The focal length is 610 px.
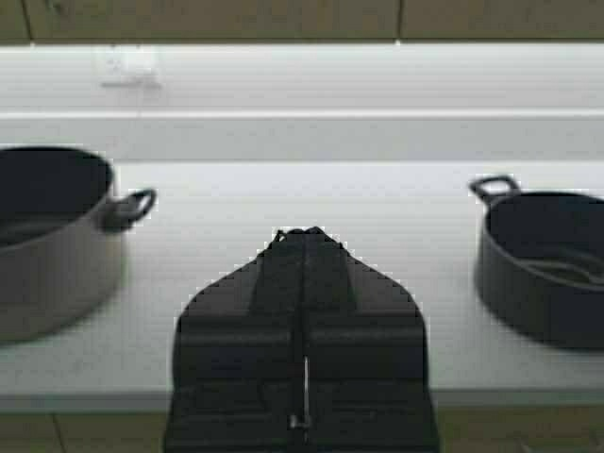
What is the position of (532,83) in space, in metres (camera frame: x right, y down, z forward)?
(0.337, -0.212, 1.009)

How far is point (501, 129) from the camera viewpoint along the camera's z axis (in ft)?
3.403

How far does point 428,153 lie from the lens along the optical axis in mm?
1056

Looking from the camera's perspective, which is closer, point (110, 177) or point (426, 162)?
point (110, 177)

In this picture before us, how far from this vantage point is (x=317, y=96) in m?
1.015

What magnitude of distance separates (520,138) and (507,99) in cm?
7.3

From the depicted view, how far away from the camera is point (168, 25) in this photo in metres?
0.645

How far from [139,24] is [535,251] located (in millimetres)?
565

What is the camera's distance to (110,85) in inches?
39.43

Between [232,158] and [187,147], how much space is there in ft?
0.261

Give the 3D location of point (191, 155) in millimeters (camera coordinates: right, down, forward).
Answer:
(-243, -96, 1056)

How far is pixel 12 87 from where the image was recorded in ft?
3.294

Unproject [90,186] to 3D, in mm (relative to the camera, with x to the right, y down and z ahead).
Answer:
(-333, -33, 837)

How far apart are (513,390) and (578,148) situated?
567 millimetres

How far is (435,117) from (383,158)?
4.45 inches

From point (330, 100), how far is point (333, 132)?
0.180 feet

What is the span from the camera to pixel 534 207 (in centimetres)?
79.0

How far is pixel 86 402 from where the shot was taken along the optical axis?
61.1 centimetres

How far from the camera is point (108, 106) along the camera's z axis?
102.0cm
